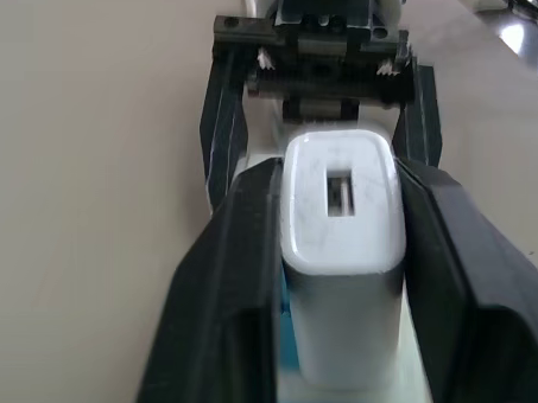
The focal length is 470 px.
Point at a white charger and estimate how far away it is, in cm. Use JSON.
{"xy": [340, 261], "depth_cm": 8.0}
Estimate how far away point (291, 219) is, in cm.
8.7
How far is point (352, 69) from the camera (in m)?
0.191
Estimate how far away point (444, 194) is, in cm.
8.2
